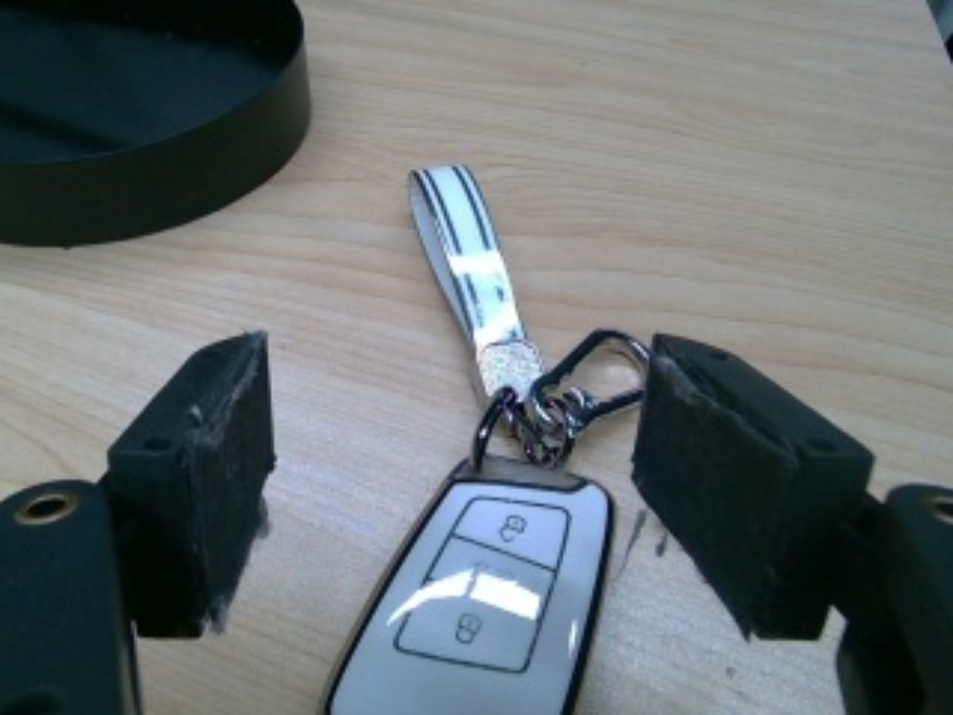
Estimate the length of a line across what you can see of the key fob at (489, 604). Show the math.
Real size ≈ 3.8 cm
Edges: (384, 575), (590, 632)
Size in pixels = √((590 - 384)² + (632 - 575)²) = 214 px
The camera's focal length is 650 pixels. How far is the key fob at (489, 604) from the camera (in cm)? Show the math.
Depth = focal length · real size / size in pixels = 650 · 3.8 / 214 = 11.5 cm
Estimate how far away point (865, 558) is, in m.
0.065
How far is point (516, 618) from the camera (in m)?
0.112
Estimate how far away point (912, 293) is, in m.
0.191
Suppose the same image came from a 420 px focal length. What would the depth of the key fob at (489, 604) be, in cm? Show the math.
Depth = focal length · real size / size in pixels = 420 · 3.8 / 214 = 7.5 cm
